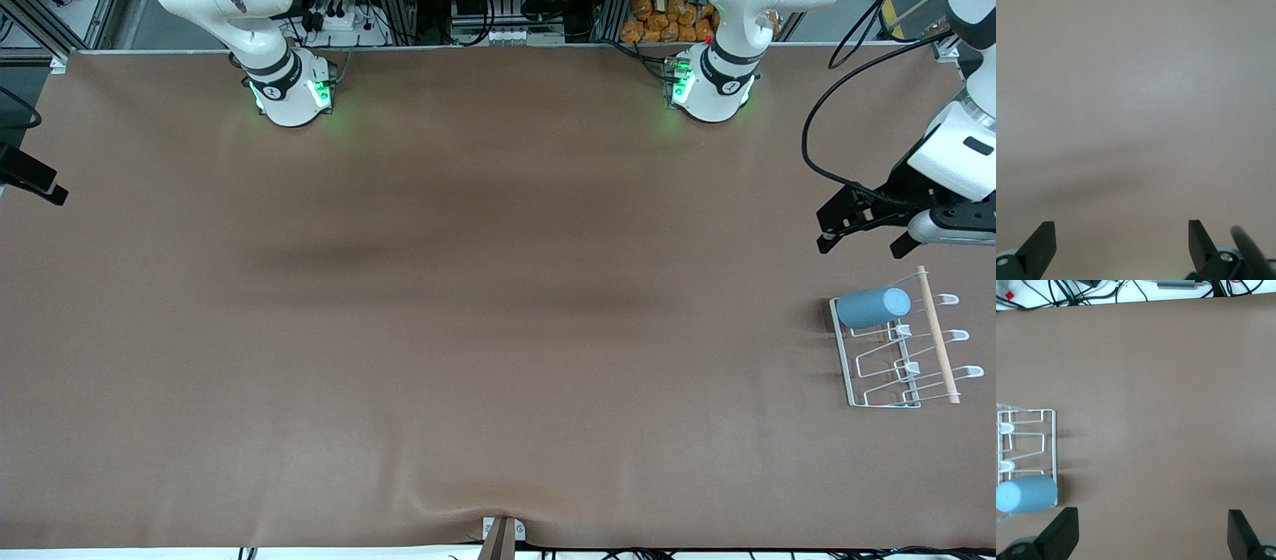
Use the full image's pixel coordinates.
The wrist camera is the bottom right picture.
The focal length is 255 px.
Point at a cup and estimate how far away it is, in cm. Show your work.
Location: (1025, 494)
Endpoints: (1023, 477), (1027, 512)
Apparent size = √((1027 - 1023)² + (512 - 477)²) = 35 px
Physical size ≈ 6.6 cm
Depth = focal length · physical size / apparent size = 255 · 6.6 / 35 = 48.1 cm
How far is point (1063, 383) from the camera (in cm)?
61.3
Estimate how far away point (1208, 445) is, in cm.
60.7
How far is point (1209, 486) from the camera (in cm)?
60.0
